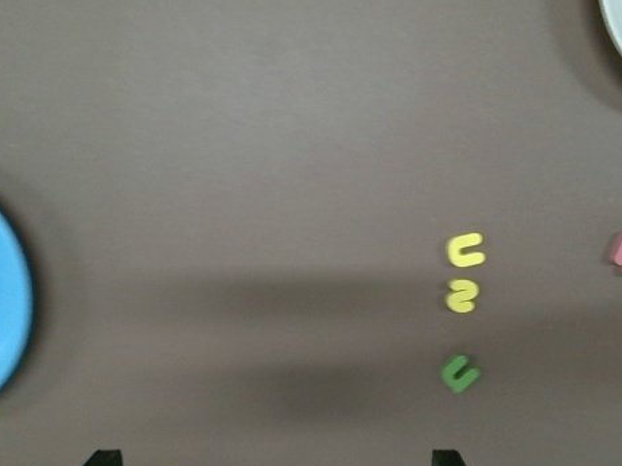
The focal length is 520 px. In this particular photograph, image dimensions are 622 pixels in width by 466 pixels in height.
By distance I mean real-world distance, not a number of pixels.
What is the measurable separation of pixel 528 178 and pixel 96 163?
30.8cm

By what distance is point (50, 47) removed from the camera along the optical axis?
357mm

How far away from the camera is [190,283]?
14.82 inches

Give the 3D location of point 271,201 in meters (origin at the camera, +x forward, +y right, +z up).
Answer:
(0.374, -0.028, 0.022)

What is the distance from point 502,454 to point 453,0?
1.118 feet

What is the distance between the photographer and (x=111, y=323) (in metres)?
0.38

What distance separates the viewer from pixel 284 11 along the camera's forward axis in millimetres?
361

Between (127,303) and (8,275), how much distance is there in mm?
83

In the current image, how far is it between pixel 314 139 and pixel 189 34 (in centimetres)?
11.0

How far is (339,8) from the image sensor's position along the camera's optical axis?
363 mm

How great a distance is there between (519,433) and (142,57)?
1.295ft

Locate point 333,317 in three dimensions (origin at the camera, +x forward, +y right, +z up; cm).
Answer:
(38.4, 1.6, -6.2)

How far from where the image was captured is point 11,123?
0.36 meters

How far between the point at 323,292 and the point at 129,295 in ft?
0.46

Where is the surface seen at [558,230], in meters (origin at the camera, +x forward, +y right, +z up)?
(0.387, 0.184, 0.001)

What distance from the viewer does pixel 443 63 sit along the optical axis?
37.0cm

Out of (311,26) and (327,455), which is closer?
(311,26)

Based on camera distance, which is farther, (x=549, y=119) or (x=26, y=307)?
(x=549, y=119)

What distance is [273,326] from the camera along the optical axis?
38.2 centimetres

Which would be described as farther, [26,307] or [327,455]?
[327,455]

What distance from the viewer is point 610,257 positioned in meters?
0.39
